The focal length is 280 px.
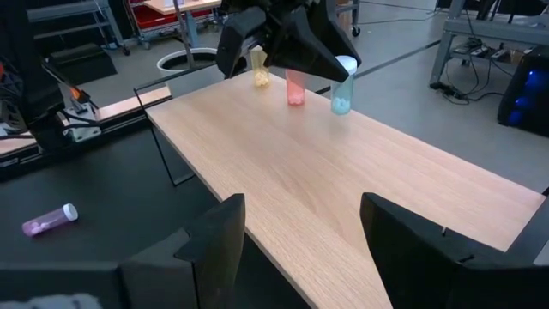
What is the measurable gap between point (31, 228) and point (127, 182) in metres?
0.144

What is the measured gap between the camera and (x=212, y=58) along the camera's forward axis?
59.3 centimetres

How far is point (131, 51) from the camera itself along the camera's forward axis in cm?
393.6

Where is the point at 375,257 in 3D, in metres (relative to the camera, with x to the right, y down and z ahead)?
(0.033, 0.034, 0.093)

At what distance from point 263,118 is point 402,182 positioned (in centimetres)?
17.7

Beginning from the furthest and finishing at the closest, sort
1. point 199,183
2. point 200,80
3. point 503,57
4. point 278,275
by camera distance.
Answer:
point 503,57
point 200,80
point 199,183
point 278,275

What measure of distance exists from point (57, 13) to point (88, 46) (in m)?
0.498

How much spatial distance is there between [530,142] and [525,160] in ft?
0.756

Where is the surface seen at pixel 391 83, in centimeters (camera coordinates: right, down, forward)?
(108.1, -67.6, 257.9)

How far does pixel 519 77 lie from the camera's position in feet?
5.865

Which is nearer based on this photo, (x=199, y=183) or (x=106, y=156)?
(x=199, y=183)

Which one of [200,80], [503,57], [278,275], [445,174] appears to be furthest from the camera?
[503,57]

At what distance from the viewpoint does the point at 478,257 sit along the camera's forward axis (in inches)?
2.28

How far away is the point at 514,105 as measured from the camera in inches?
73.42

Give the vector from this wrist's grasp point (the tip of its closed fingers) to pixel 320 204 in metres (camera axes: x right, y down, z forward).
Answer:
(0.026, 0.022, 0.121)

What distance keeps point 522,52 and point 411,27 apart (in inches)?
79.00

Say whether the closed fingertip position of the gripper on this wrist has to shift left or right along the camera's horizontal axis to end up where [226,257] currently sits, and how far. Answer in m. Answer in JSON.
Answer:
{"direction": "left", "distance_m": 0.025}

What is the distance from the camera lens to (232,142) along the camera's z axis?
0.311 meters

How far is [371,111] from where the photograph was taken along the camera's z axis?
7.338 feet

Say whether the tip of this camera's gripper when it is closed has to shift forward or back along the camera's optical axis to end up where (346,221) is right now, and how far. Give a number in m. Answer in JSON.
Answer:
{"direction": "forward", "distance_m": 0.107}

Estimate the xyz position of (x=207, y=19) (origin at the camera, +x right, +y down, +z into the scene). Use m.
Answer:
(-1.080, -2.152, 4.341)

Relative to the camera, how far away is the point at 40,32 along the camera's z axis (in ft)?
10.568

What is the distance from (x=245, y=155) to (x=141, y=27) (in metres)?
4.375

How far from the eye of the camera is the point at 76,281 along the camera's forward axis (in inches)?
1.36

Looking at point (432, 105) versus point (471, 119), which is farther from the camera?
point (432, 105)

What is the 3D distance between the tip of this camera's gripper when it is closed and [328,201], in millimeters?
130

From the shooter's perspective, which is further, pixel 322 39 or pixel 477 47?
pixel 477 47
